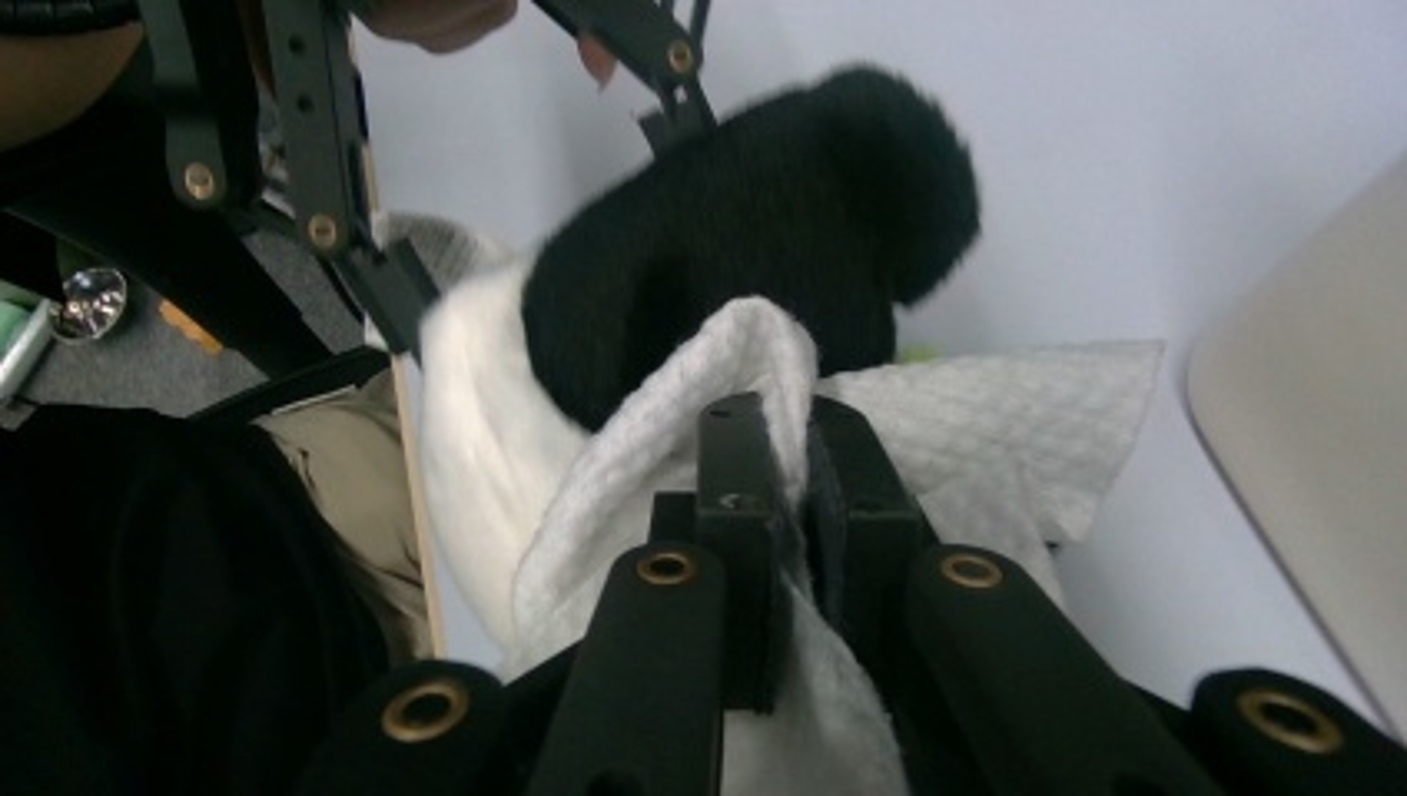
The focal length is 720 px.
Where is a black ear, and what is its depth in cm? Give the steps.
Location: (808, 210)
Endpoints: (528, 335), (973, 178)
Apparent size = √((973 − 528)² + (335 − 178)²) = 472 px
Actual size ≈ 8.7 cm
Distance = focal length × actual size ÷ apparent size = 720 × 8.7 ÷ 472 = 13.3 cm
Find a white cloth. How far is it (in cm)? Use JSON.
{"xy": [1010, 429], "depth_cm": 12.7}
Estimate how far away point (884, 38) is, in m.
0.320
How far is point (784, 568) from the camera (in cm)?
8.9
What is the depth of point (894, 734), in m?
0.072
